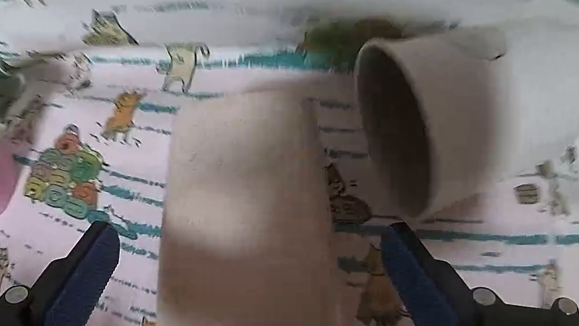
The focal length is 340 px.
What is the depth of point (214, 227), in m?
0.107
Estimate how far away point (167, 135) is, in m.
0.206
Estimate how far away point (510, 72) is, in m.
0.102
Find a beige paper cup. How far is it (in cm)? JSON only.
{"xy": [244, 226], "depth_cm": 10.5}
